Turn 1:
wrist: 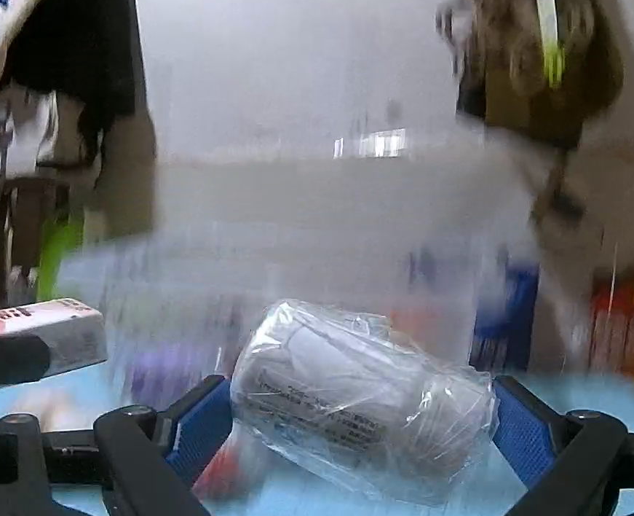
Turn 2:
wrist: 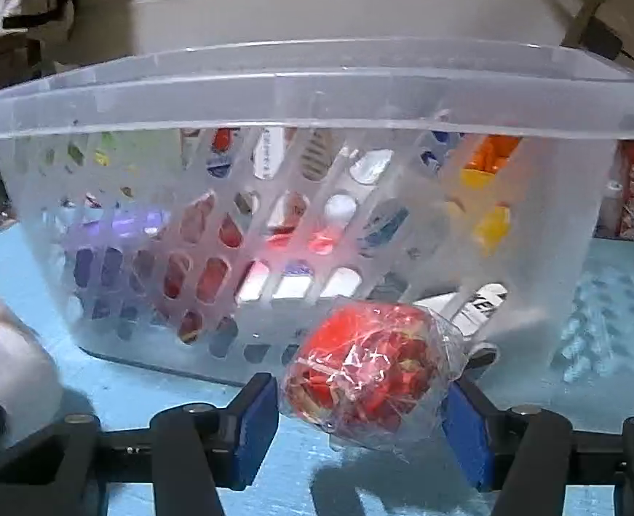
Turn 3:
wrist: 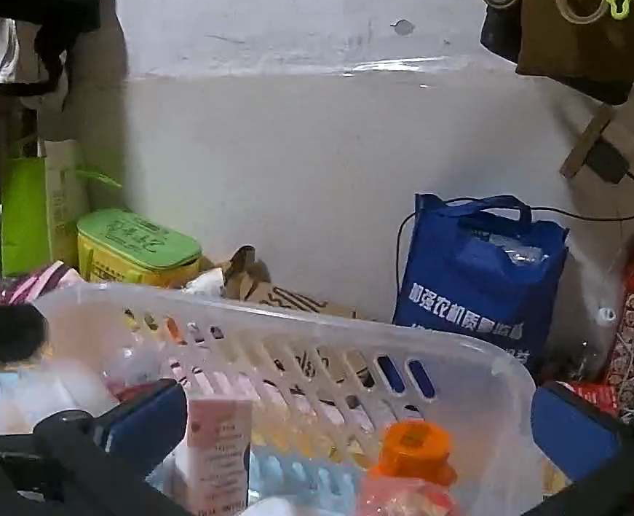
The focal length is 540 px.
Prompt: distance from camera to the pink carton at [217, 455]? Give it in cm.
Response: Roughly 26.4 centimeters

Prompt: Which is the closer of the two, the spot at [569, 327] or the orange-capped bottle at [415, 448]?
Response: The orange-capped bottle at [415, 448]

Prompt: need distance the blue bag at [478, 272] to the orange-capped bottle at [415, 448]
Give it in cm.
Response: Roughly 57.0 centimeters

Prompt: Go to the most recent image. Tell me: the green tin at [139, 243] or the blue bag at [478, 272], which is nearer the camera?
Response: The blue bag

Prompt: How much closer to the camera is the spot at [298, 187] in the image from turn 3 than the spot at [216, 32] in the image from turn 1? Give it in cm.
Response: 20.1 centimeters

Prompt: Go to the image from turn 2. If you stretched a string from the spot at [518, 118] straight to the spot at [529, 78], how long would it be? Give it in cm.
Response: Roughly 1.1 centimeters

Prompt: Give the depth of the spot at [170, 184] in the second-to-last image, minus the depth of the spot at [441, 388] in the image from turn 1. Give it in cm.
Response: 5.4 centimeters

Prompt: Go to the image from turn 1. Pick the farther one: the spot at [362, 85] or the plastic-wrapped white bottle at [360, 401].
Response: The spot at [362, 85]

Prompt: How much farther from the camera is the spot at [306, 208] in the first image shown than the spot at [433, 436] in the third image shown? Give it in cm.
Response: 94.7 centimeters

